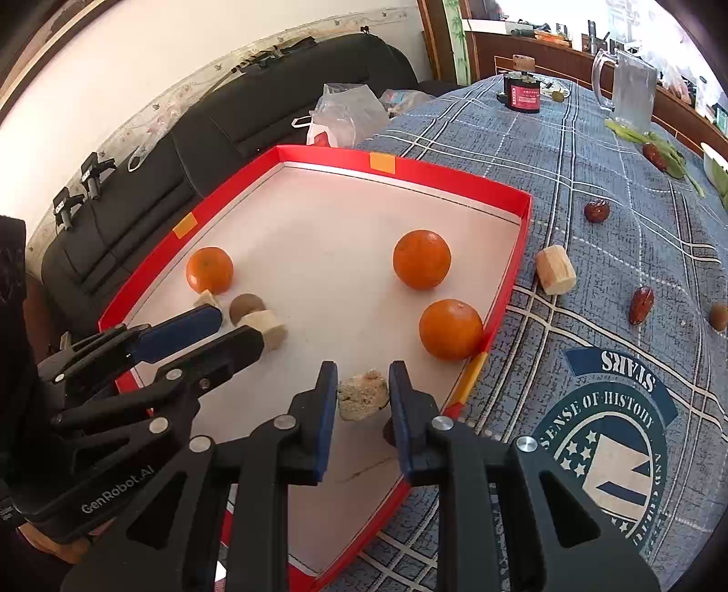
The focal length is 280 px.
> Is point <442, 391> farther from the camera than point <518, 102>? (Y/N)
N
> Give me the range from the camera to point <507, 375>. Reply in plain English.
The camera is 0.128 m from point <507, 375>.
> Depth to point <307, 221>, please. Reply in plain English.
The camera is 0.218 m from point <307, 221>.
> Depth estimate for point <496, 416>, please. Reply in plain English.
Its depth is about 0.118 m.
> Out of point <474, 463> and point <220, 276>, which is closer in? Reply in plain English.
Pretty sure it's point <474, 463>.
